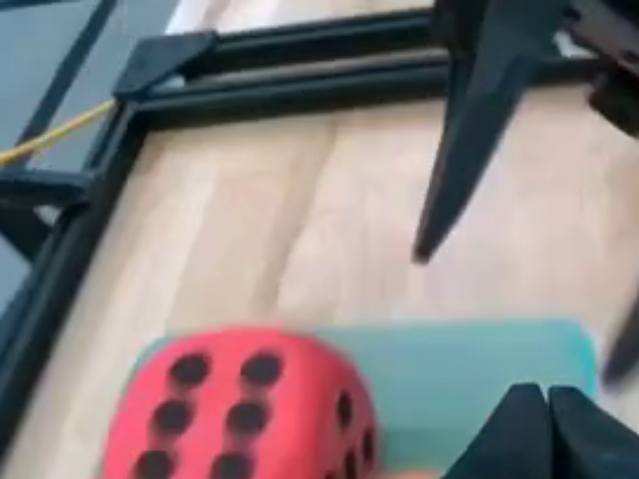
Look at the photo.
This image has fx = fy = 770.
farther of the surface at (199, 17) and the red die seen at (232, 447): The surface at (199, 17).
